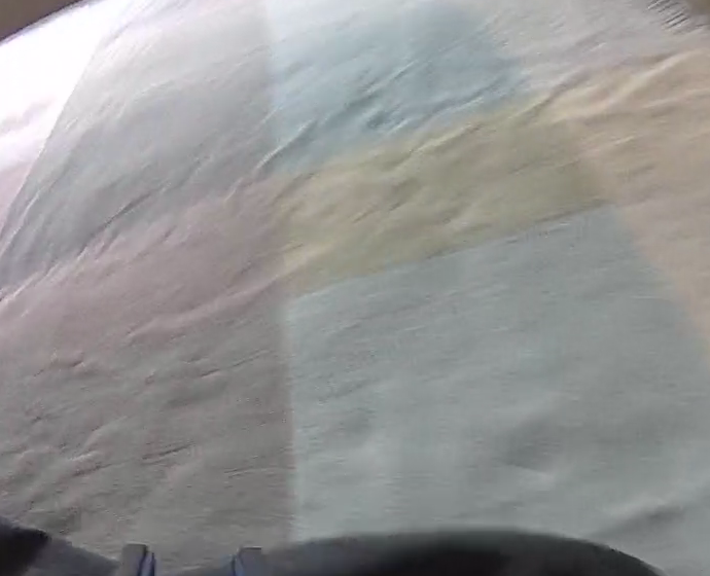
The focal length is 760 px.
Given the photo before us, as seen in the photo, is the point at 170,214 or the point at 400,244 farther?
the point at 170,214

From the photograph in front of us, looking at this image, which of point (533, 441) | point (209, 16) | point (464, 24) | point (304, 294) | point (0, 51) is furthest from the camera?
point (0, 51)

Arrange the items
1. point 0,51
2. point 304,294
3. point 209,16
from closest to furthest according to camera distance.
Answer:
1. point 304,294
2. point 209,16
3. point 0,51

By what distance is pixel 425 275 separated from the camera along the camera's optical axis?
356mm

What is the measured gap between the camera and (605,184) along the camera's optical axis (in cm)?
36.7

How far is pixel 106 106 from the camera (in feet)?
2.323

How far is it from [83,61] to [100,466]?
0.718 meters

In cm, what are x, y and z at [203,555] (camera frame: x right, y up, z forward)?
(-5.5, -10.0, 26.9)

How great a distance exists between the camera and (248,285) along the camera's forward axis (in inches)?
15.46

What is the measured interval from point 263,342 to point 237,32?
495 millimetres

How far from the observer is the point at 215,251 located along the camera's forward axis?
42.8 cm

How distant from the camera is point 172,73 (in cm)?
71.1

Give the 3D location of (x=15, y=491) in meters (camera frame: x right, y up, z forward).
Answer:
(-0.158, -0.095, 0.326)

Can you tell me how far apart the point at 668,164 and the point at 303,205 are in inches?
8.01

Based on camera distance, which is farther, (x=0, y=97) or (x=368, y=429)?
(x=0, y=97)

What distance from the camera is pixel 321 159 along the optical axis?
0.469m

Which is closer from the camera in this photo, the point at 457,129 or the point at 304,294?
the point at 304,294

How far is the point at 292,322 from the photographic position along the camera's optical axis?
359mm

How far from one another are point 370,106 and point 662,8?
0.230 metres

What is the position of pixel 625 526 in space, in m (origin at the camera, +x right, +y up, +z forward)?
(0.090, -0.073, 0.230)

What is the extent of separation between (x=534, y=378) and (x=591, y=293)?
51mm

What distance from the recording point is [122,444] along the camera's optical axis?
1.083ft

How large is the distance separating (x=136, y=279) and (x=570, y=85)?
0.942 feet
